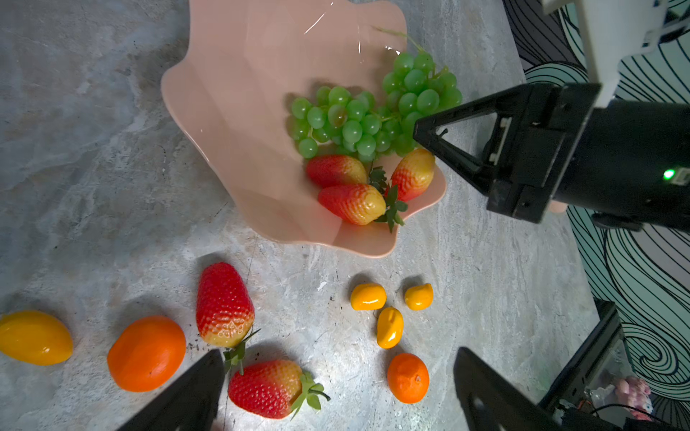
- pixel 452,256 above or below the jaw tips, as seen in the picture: Above
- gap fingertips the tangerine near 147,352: 14.2 cm
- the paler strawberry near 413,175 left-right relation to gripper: Right
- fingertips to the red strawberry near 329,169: Left by 1.0 cm, up by 2.4 cm, forward by 16.3 cm
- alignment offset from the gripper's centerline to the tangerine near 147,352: Left by 12.5 cm, down by 5.4 cm
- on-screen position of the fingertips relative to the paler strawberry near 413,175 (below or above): Below
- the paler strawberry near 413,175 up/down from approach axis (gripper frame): Up by 2.5 cm
